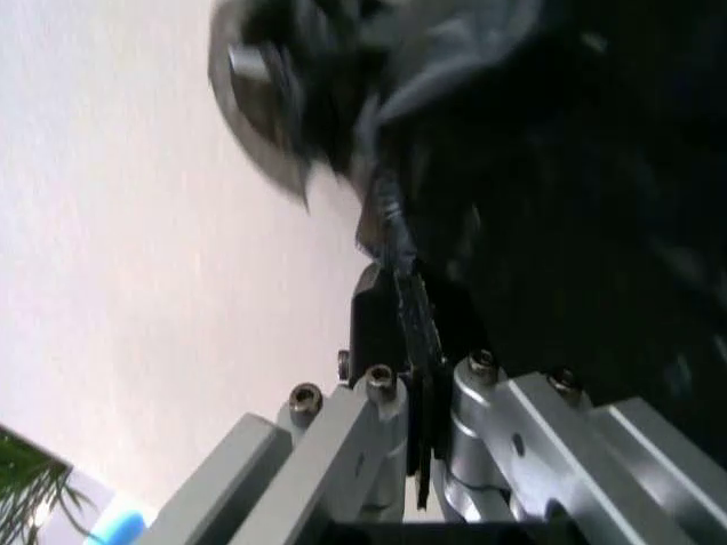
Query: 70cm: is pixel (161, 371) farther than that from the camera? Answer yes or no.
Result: No
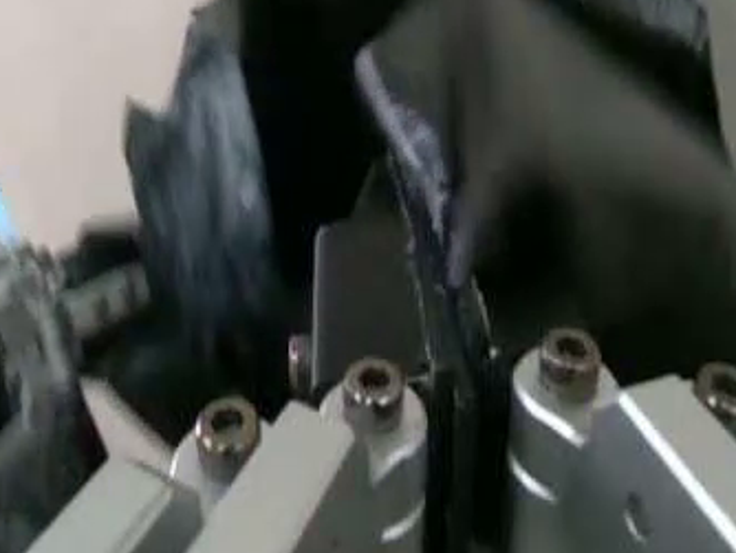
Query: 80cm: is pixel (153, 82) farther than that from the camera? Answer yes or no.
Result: No
